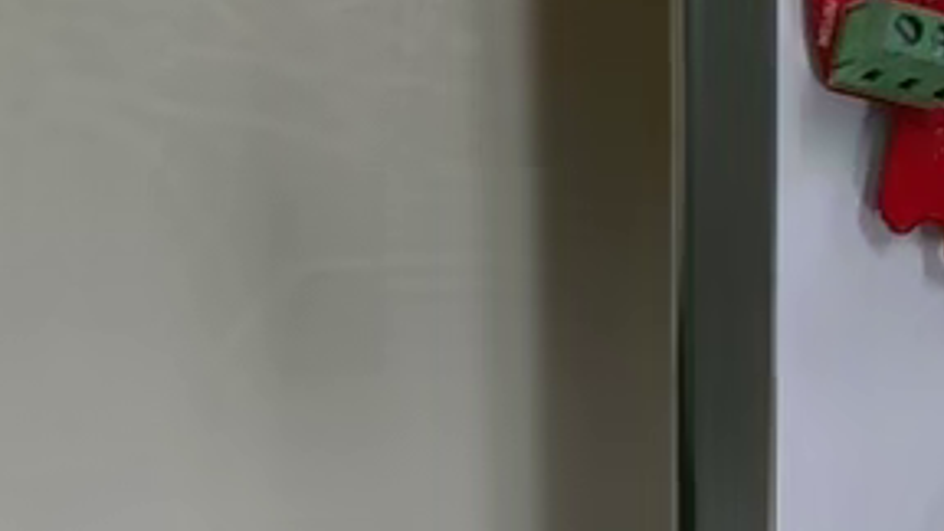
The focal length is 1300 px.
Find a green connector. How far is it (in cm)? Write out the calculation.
Pixel: (896, 54)
Edge pixels: (904, 103), (930, 12)
Span in the image = √((930 − 904)² + (103 − 12)²) = 95 px
Actual span ≈ 1.2 cm
Depth = focal length × actual span / span in the image = 1300 × 1.2 / 95 = 16.4 cm
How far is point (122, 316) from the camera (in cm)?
14.1
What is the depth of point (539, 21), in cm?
15.3
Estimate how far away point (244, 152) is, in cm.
14.3
